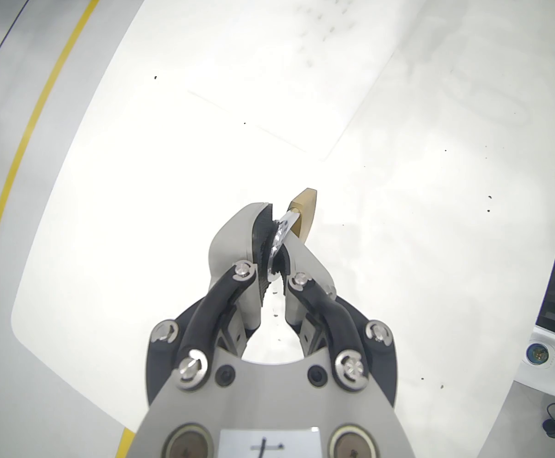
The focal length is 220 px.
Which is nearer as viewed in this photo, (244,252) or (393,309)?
(244,252)

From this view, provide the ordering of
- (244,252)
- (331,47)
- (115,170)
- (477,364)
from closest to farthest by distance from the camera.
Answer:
(244,252), (477,364), (331,47), (115,170)

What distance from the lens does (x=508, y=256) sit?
211 mm

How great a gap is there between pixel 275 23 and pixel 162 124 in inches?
7.37

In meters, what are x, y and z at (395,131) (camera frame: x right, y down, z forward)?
(0.127, -0.105, 0.230)

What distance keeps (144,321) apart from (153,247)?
0.088 metres

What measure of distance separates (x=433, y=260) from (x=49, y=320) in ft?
1.537

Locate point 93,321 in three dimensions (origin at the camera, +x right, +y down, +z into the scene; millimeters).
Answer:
(-227, 114, 259)

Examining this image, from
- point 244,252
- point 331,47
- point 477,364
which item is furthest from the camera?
point 331,47

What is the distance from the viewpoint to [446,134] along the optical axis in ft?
0.733

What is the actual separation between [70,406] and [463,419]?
46.8 cm

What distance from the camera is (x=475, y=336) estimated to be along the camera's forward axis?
0.692ft

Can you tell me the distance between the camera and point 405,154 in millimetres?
227

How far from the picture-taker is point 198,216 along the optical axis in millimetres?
250

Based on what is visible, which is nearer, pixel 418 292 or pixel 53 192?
pixel 418 292

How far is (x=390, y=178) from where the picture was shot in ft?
0.748

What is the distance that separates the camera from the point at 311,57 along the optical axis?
0.803 ft

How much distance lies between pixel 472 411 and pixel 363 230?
0.218 meters

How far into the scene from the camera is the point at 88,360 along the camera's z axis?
10.12 inches

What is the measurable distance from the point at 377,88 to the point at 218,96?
0.183 m

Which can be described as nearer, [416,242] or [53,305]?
[416,242]

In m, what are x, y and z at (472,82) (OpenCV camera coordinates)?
(0.217, -0.162, 0.223)

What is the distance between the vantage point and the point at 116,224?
263 mm
